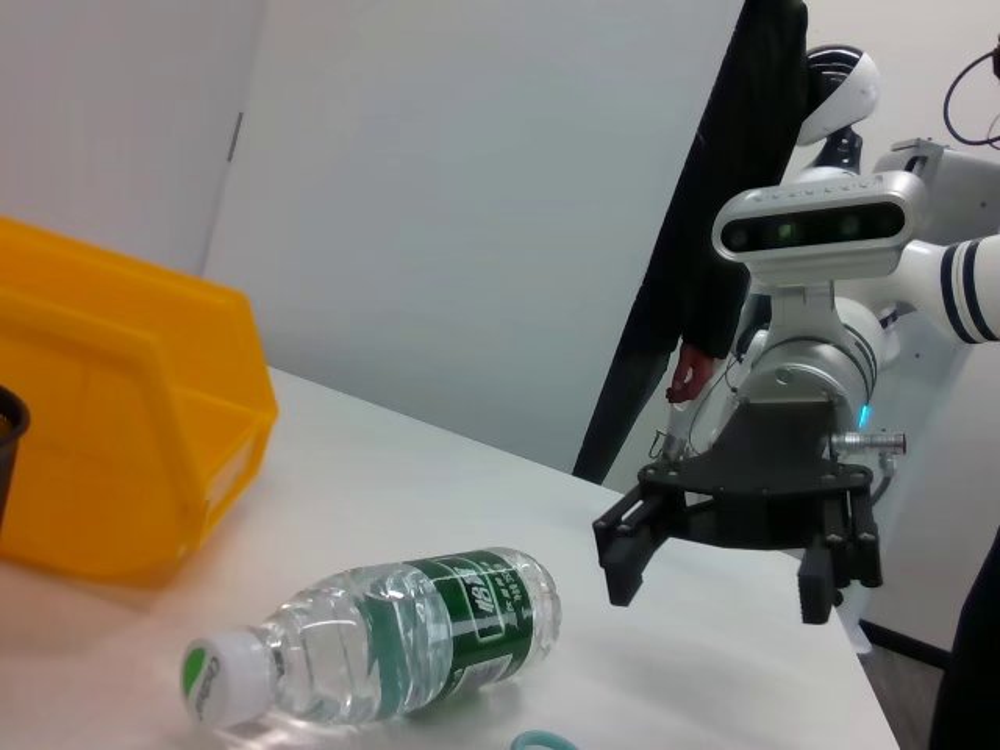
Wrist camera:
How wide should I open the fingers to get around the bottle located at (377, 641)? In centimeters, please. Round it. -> 6
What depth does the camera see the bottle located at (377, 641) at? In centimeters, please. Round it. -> 36
